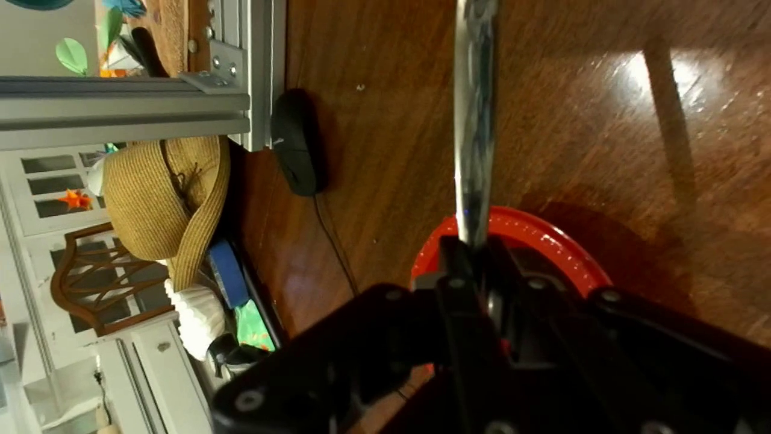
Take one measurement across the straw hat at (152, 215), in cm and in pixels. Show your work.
Actual size ~ 14.4 cm
Edge pixels: (110, 218), (220, 212)
Size in pixels = sqrt((220 - 110)**2 + (218 - 212)**2) = 110 px
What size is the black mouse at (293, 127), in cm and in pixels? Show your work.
Actual size ~ 10.4 cm
Edge pixels: (287, 90), (305, 196)
Size in pixels = sqrt((305 - 287)**2 + (196 - 90)**2) = 108 px
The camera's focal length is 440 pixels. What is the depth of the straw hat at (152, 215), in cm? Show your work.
Distance from the camera = focal length * actual size / size in pixels = 440 * 14.4 / 110 = 57.6 cm
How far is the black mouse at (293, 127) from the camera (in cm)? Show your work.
Distance from the camera = focal length * actual size / size in pixels = 440 * 10.4 / 108 = 42.4 cm
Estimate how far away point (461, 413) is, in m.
0.073
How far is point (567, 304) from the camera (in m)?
0.118
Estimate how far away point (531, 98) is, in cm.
26.1
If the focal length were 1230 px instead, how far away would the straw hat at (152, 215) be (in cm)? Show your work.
Distance from the camera = focal length * actual size / size in pixels = 1230 * 14.4 / 110 = 161.0 cm
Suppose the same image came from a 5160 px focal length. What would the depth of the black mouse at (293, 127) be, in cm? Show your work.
Distance from the camera = focal length * actual size / size in pixels = 5160 * 10.4 / 108 = 496.9 cm
